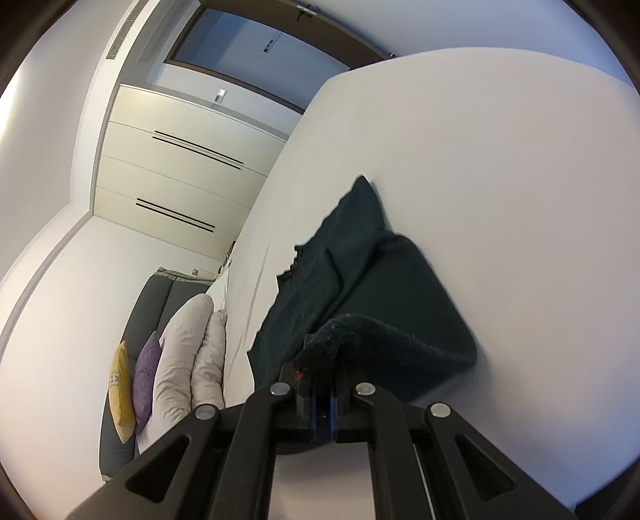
Operator: Range to the spot at pixel (199, 87)? Tell me briefly.
Robot: Approximately 211.0 cm.
Operator: depth from camera for the spot at pixel (258, 206)
Tell me briefly.
Robot: About 152.9 cm from the camera.
Operator: Depth check: is the garment seen at (360, 256) in front of the spot at pixel (421, 335) from the camera's point of view?
Robot: No
Operator: Next, the distance between the garment seen at (360, 256) and the spot at pixel (289, 394). Tell me briefly.
Robot: It's about 28.8 cm.
Operator: Am I right that the spot at pixel (258, 248) is closer to the camera than the spot at pixel (167, 189), or not?
Robot: Yes
